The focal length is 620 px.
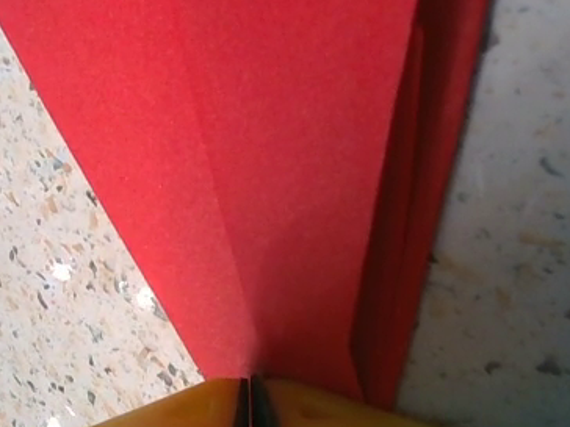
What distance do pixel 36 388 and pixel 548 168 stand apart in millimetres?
128

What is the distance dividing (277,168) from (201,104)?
0.014 meters

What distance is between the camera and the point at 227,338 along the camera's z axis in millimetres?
94

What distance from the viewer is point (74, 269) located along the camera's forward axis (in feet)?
0.376

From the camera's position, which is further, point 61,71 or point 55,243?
point 55,243

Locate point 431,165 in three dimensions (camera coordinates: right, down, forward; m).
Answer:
(0.015, -0.005, 0.065)

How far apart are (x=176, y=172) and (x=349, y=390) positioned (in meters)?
0.038

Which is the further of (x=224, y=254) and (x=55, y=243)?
(x=55, y=243)

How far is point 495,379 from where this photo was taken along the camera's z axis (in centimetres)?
7.1

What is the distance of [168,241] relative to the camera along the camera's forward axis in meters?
0.094

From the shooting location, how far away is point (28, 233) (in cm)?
12.1

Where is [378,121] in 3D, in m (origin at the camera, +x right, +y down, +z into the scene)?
(0.010, -0.010, 0.066)

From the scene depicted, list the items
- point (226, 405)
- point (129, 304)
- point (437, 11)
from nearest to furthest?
point (437, 11), point (226, 405), point (129, 304)

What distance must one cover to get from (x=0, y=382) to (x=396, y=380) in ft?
0.391

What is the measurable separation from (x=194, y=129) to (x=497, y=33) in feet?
0.133

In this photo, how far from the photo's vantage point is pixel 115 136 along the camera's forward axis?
9.2 cm

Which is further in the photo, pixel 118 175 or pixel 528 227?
pixel 118 175

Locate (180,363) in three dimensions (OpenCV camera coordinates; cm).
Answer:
(-1.8, 2.6, 10.5)

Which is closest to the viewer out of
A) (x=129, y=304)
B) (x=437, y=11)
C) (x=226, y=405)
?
(x=437, y=11)

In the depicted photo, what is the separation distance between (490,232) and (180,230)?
4.6 centimetres

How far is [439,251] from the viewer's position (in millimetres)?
69

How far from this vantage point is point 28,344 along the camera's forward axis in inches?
5.43

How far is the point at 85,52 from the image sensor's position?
8.9cm
